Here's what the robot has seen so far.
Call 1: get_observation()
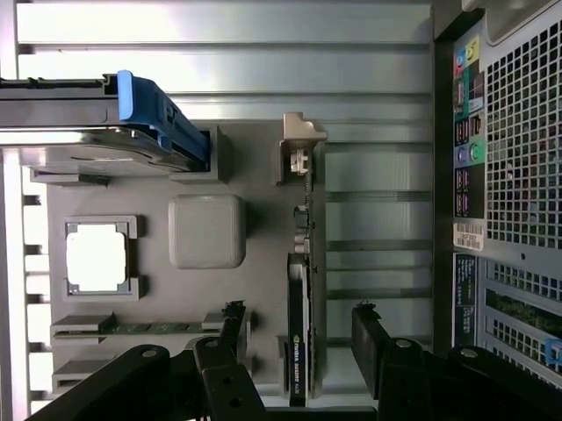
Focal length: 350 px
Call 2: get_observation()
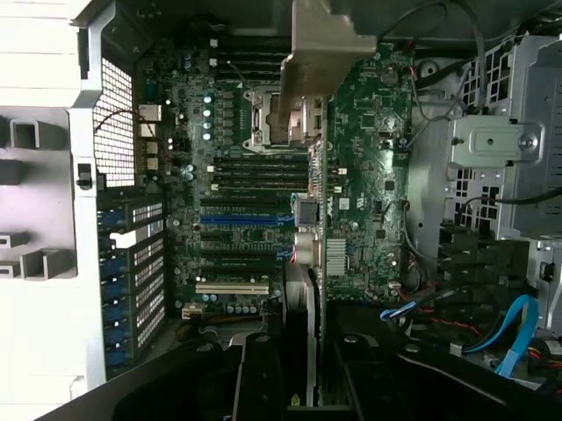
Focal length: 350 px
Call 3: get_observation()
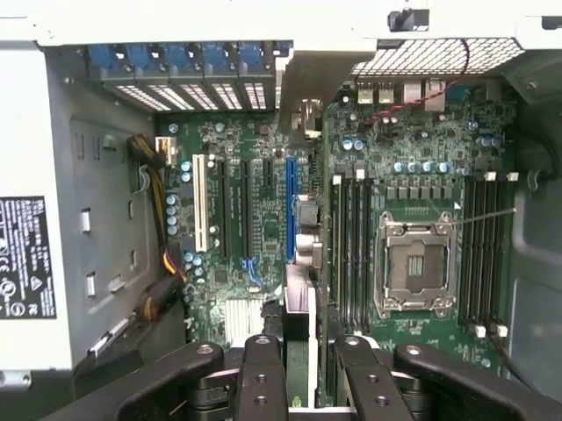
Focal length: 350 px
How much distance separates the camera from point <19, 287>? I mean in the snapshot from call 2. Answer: 17.1 inches
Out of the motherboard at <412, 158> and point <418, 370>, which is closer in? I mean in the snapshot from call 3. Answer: point <418, 370>
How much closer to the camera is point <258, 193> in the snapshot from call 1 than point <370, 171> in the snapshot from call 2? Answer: 5.2 inches
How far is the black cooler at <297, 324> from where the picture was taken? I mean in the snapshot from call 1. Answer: 7.9 inches
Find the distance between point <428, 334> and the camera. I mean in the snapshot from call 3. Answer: 13.0 inches
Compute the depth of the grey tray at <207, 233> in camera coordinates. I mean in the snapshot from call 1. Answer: 5.2 inches
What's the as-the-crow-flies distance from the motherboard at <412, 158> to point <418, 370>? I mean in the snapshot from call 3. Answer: 9.8 inches
